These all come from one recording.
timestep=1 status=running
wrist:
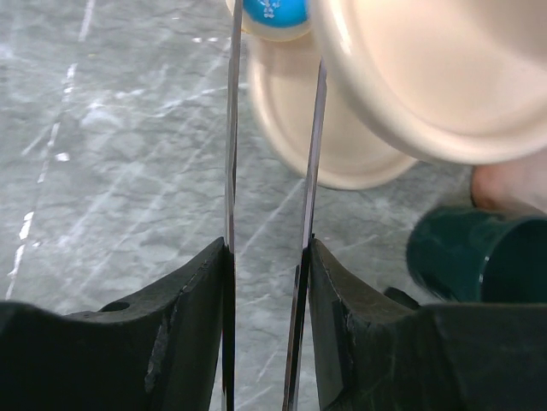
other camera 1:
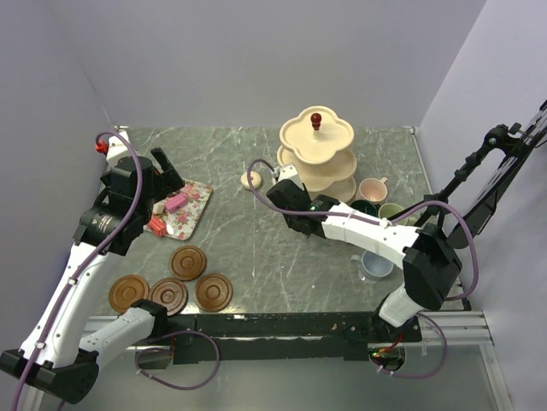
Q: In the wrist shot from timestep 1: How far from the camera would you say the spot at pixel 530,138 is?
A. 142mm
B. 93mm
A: A
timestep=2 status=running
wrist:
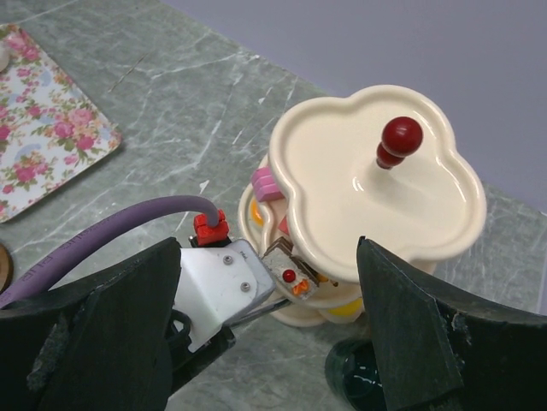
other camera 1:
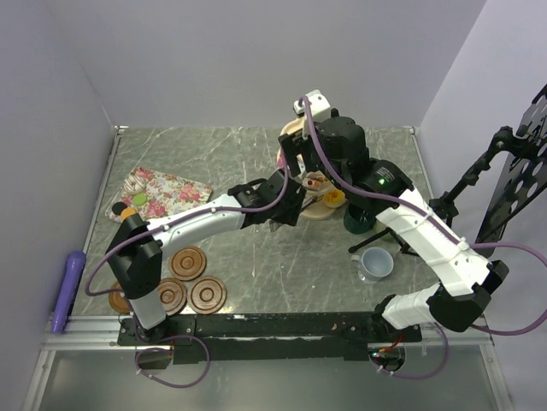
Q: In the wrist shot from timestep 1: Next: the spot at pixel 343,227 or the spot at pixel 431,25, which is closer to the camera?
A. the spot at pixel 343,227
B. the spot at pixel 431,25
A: B
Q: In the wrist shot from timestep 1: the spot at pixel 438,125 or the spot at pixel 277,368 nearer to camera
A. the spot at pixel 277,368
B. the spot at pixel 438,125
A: B
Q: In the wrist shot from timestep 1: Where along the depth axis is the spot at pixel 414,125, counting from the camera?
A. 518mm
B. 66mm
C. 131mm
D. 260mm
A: C
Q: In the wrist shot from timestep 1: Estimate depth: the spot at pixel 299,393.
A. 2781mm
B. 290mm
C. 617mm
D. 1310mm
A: B
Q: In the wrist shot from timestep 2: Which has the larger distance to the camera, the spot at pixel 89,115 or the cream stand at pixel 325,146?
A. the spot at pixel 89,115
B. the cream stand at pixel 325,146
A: A
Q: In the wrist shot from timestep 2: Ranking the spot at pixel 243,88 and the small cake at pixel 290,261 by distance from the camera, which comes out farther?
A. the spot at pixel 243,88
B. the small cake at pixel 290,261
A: A
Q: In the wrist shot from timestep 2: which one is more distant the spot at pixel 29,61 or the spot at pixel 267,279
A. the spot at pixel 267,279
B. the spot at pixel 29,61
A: B
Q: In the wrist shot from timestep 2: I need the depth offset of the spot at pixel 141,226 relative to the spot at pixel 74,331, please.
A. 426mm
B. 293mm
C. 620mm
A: A
